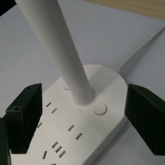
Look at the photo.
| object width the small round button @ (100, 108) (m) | 0.013 |
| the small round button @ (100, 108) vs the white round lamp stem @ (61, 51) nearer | white round lamp stem |
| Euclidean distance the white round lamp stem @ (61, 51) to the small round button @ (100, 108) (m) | 0.085 |
